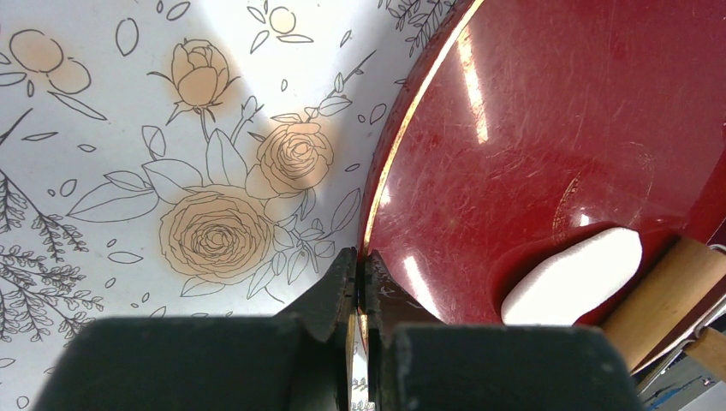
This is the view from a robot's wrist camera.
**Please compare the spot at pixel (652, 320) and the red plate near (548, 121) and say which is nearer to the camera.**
The red plate near (548, 121).

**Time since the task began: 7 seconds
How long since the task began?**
The task began 7 seconds ago.

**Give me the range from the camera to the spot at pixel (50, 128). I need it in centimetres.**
About 10.2 cm.

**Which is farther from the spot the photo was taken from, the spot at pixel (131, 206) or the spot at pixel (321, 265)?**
The spot at pixel (321, 265).

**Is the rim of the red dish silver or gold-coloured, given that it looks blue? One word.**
Gold

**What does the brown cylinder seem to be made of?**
It seems to be made of wood.

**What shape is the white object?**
A rounded, elongated lump

